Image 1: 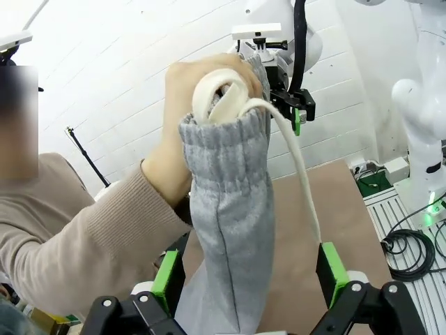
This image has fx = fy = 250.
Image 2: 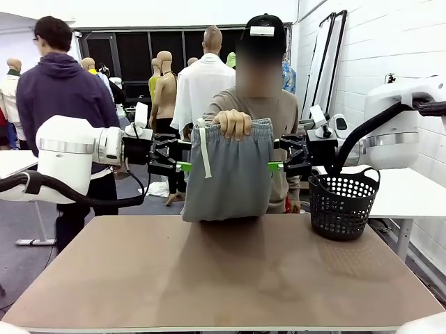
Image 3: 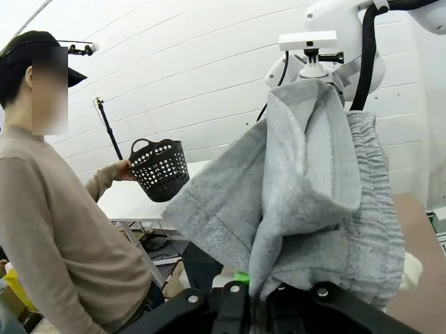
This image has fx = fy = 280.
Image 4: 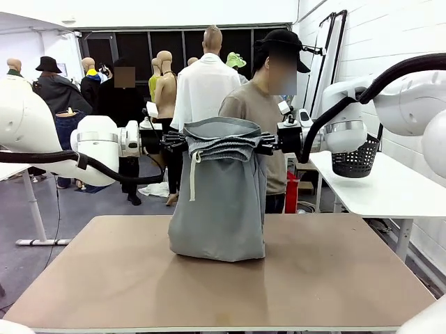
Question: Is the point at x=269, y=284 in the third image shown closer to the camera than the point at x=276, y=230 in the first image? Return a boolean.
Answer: true

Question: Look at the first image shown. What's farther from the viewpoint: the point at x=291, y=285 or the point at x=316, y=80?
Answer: the point at x=316, y=80

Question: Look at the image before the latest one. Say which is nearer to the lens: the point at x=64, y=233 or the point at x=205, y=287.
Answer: the point at x=64, y=233

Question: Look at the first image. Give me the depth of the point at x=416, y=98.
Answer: 0.48 m

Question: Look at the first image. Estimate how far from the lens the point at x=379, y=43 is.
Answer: 1.31 m

